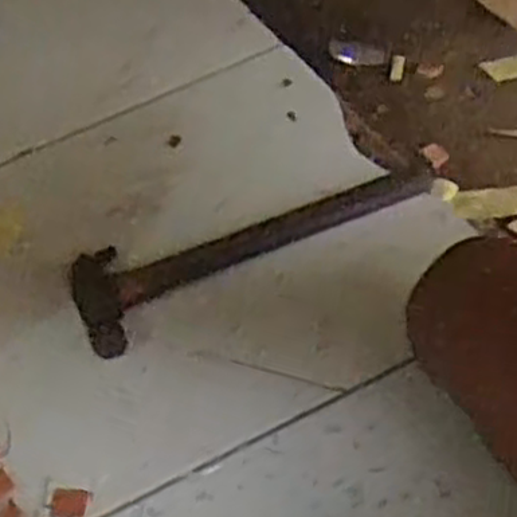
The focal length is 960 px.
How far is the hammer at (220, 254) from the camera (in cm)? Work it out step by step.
Edge pixels: (94, 352), (432, 176)
Physical span parallel to the image plane ≈ 31.1 cm
Apparent span = √((432 − 94)² + (352 − 176)²) = 381 px
Distance = focal length × physical span / apparent span = 960 × 31.1 / 381 = 78.4 cm
